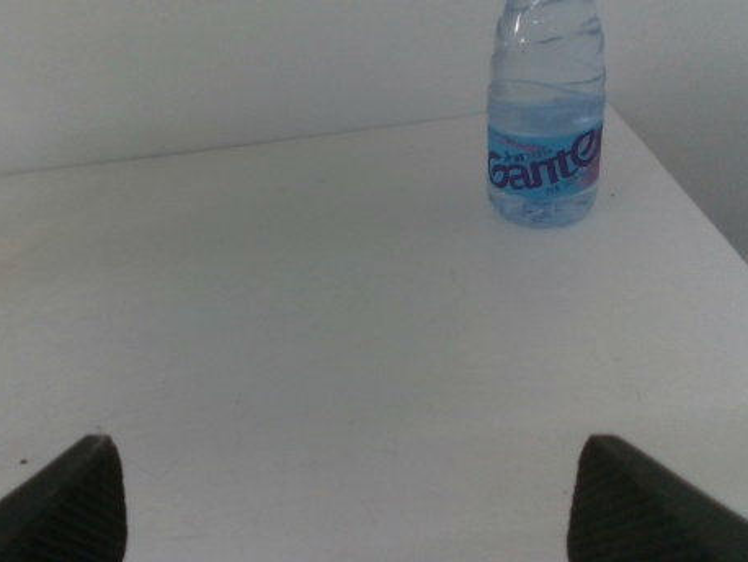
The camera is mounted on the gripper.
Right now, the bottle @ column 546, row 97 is 34.9 centimetres from the gripper tips.
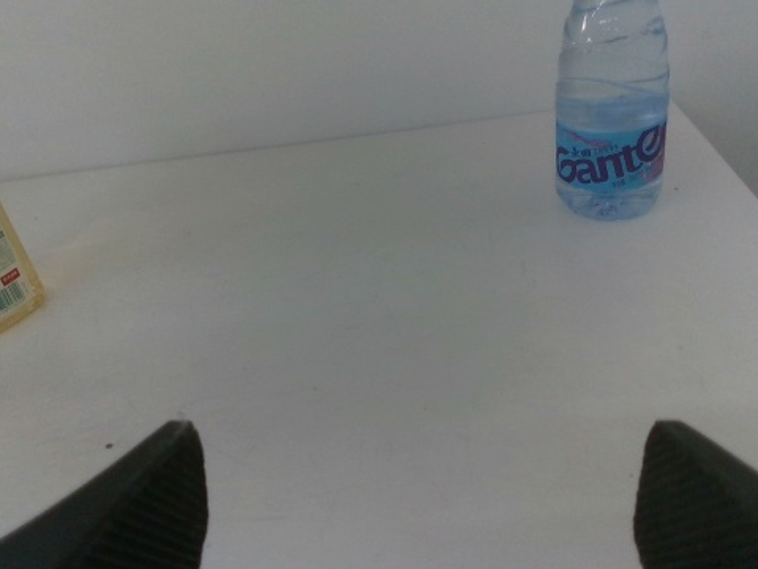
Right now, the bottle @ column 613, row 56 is 35.1 centimetres from the gripper tips.
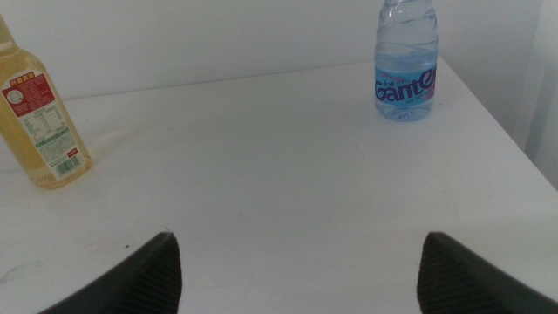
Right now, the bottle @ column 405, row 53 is 34.9 centimetres from the gripper tips.
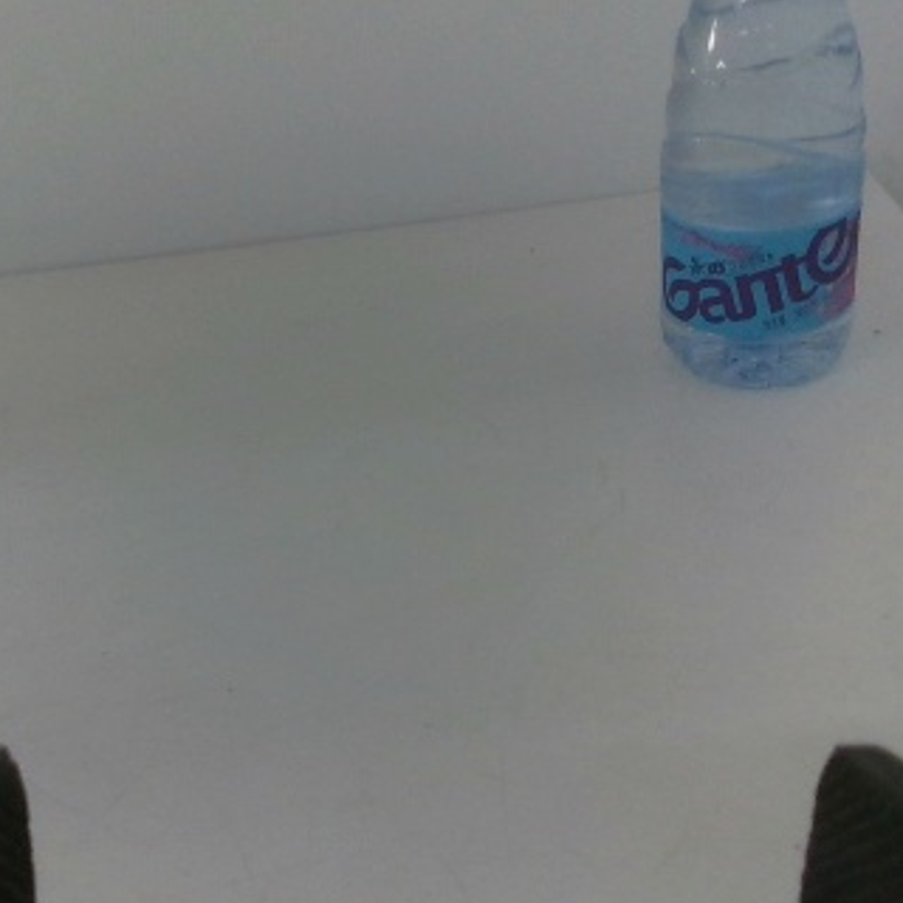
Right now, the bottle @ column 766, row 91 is 35.1 centimetres from the gripper tips.
